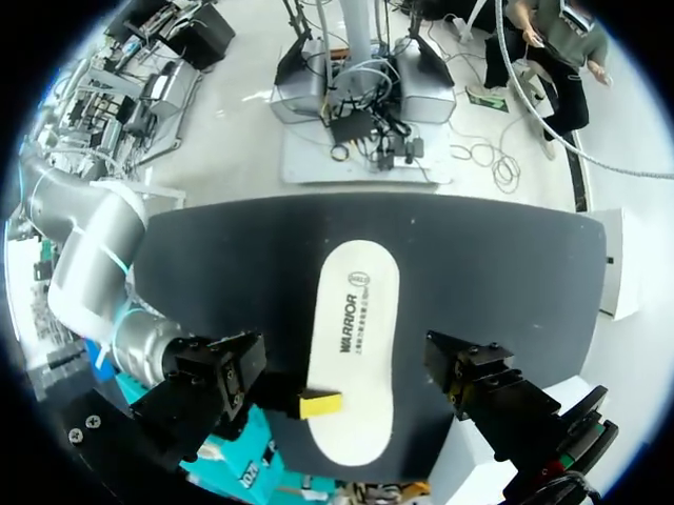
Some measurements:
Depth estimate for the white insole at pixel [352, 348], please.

Its depth is about 7.0 in.

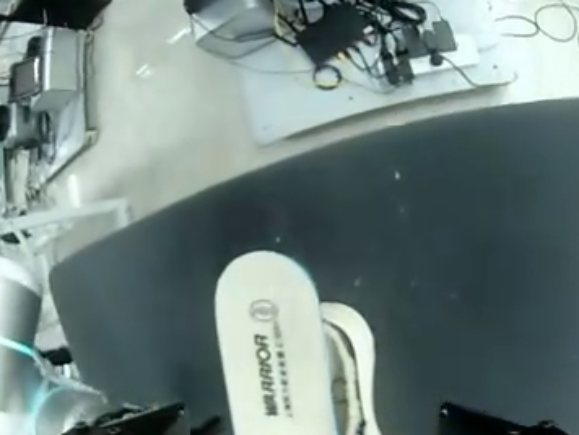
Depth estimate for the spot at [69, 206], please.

Its depth is about 69.0 in.

